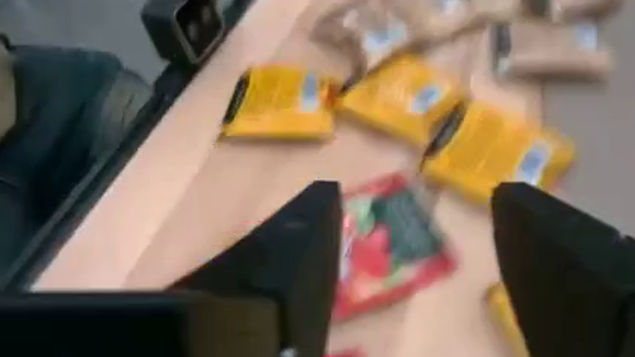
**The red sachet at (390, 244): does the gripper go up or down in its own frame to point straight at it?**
down

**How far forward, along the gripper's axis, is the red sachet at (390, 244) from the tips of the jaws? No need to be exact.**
11 cm

